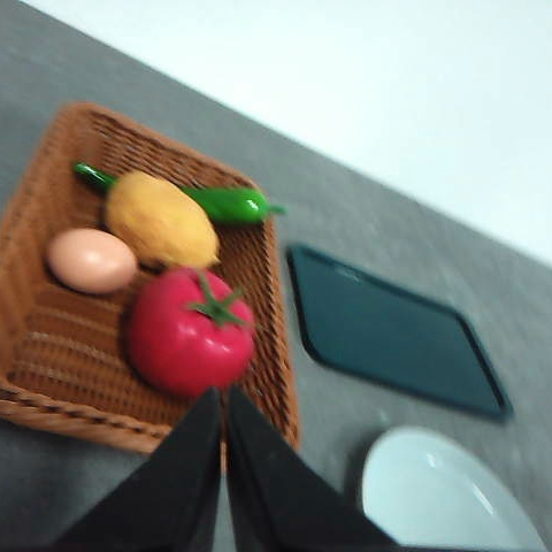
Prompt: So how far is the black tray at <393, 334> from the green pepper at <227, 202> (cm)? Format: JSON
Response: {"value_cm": 24.4}

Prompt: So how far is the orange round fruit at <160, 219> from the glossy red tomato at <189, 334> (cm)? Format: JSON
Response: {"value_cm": 10.8}

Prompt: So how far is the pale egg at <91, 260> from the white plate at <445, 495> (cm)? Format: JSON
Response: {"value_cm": 33.4}

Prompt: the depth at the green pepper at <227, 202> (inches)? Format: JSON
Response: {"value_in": 17.1}

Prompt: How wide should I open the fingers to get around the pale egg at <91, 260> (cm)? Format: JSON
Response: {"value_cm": 5.8}

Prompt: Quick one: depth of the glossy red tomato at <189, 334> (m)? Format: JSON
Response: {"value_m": 0.299}

